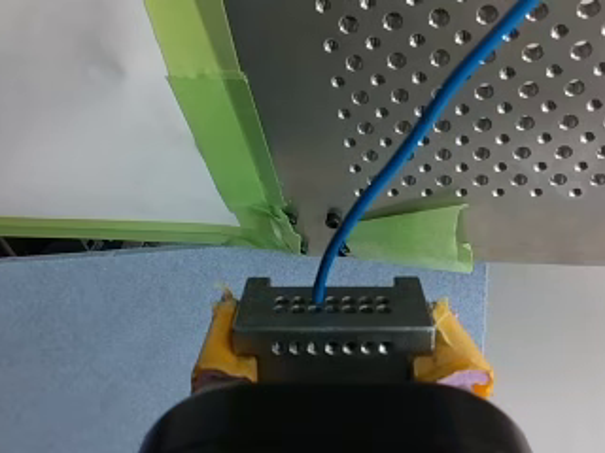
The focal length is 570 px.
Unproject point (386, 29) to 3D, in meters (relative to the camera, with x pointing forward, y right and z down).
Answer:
(0.262, 0.039, -0.090)

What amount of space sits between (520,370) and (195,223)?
1.495ft

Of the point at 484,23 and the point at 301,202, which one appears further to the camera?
the point at 301,202

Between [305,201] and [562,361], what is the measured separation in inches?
16.78

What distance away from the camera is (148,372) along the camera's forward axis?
53.1 cm

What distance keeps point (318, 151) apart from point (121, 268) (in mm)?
215

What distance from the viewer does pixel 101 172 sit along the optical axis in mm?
391

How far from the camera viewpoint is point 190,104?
0.32m

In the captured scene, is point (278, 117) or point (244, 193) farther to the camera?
point (244, 193)

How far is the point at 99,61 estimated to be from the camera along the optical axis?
31.5 cm

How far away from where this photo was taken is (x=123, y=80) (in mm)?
321

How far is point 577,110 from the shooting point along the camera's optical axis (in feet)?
0.90

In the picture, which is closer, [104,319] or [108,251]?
[108,251]

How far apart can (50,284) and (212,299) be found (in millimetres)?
133

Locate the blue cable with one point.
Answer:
(386, 174)

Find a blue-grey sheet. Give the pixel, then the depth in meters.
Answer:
(61, 331), 0.505 meters

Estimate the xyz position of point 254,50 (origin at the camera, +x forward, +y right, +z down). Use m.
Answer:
(0.286, -0.024, -0.087)

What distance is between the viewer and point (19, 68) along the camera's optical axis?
1.094 ft

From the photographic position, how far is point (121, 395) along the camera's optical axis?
0.55 meters
